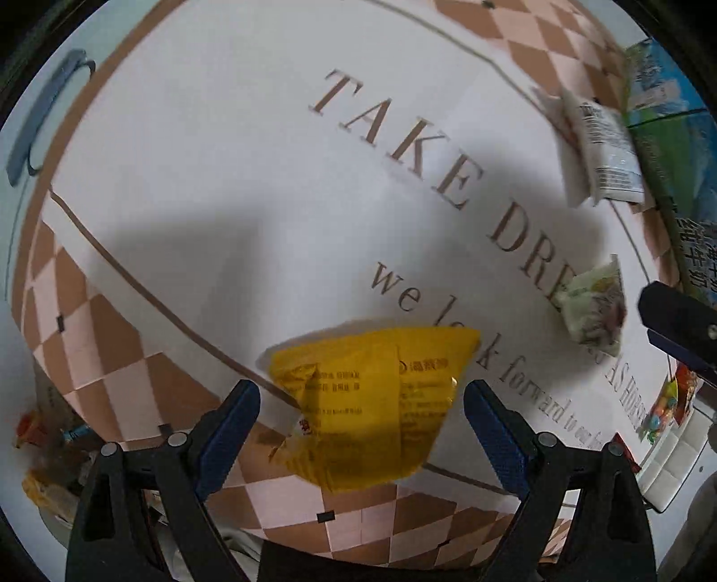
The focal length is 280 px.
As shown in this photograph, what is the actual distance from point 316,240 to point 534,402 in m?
0.175

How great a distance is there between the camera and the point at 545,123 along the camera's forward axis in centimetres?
12.6

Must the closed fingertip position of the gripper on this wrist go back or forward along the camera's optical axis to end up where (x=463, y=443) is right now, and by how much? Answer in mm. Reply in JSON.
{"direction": "forward", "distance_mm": 22}

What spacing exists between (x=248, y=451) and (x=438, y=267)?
0.147 metres

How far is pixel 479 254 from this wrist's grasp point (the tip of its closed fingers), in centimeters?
8.7

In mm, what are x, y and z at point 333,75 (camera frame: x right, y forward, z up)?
(-15, 110, 122)

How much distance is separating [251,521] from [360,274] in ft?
0.628

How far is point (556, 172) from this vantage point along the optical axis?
13.2 centimetres

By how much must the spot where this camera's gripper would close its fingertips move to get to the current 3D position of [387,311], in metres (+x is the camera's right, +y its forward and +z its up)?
(0.013, 0.002, 0.031)

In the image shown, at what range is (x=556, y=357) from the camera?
15.2 cm

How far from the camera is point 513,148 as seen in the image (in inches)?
4.99

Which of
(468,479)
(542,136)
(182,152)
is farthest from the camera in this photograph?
(468,479)

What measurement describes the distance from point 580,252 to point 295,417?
0.207 m

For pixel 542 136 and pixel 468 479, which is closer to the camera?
pixel 542 136

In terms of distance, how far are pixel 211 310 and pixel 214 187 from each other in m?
0.060

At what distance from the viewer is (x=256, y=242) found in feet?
0.390

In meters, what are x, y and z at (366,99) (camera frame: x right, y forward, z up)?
(0.003, 0.115, 0.106)

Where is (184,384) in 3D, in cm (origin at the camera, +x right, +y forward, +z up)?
(-9.3, 12.0, -4.3)

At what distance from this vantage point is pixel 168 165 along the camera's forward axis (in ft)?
0.347

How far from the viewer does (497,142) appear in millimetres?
125

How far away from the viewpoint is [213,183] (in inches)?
4.38

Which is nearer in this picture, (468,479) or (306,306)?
(306,306)

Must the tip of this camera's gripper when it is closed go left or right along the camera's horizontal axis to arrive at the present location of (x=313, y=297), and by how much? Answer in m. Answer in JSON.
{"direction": "left", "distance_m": 0.022}

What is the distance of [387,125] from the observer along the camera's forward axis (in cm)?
11.8

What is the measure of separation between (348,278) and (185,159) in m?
0.108

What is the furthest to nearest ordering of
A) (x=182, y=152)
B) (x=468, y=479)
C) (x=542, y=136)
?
(x=468, y=479)
(x=542, y=136)
(x=182, y=152)
